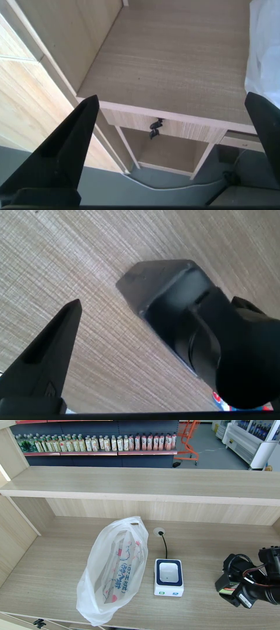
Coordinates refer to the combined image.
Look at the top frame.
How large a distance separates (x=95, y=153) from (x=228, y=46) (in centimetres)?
58.3

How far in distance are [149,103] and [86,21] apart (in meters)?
0.214

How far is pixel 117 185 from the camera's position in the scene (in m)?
1.011

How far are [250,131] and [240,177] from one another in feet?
2.458

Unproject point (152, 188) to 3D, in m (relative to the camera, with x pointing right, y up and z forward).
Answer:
(0.063, -0.436, 0.982)

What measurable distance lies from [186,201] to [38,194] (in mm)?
1014

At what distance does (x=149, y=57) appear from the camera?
452mm

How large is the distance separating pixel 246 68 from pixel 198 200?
76.5 cm

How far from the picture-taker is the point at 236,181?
37.23 inches

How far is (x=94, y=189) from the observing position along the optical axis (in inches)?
39.90

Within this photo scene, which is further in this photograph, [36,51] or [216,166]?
[216,166]

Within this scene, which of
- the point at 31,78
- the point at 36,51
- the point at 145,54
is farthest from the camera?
the point at 145,54

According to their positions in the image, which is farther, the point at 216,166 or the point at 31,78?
the point at 216,166

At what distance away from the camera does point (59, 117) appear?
500 millimetres

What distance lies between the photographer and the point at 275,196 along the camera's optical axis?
886 millimetres

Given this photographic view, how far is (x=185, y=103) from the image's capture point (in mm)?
376

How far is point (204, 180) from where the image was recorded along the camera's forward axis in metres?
0.969

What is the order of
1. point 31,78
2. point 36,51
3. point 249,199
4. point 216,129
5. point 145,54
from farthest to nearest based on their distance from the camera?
point 249,199
point 145,54
point 216,129
point 31,78
point 36,51

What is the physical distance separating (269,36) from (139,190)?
0.905 m

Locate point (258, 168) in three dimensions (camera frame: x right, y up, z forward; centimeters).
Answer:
(63.3, -33.8, 96.6)

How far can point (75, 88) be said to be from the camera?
408 millimetres

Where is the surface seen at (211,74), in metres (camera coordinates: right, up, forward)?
(0.156, 0.065, 0.408)
